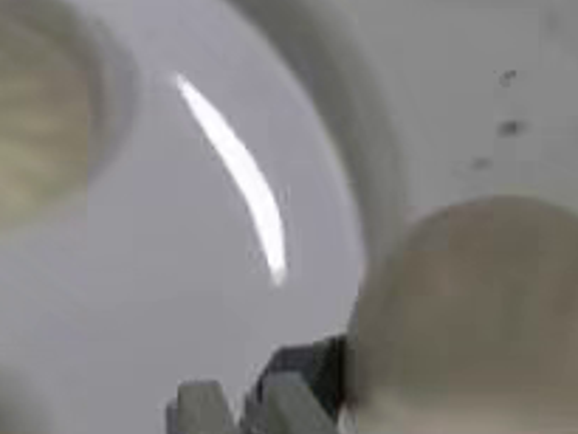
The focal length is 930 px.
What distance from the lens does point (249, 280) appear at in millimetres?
435

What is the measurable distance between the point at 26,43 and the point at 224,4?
0.082 metres

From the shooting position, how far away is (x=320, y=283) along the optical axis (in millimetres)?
438

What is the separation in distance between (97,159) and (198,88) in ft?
0.176

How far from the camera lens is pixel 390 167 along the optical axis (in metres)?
0.428

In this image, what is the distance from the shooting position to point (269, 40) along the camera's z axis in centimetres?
41.3

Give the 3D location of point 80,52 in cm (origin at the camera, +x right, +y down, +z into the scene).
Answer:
(-8.5, -7.0, 40.5)

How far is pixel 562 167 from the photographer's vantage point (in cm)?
43.1

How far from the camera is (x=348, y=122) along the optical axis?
16.65 inches

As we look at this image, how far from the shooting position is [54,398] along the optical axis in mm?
448

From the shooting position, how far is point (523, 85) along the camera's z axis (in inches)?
16.56

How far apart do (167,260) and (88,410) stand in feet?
0.257

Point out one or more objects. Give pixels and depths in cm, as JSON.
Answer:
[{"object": "plate", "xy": [224, 353], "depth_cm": 44.4}]

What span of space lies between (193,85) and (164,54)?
0.017m

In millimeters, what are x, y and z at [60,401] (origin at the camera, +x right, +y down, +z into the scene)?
(-99, 82, 448)
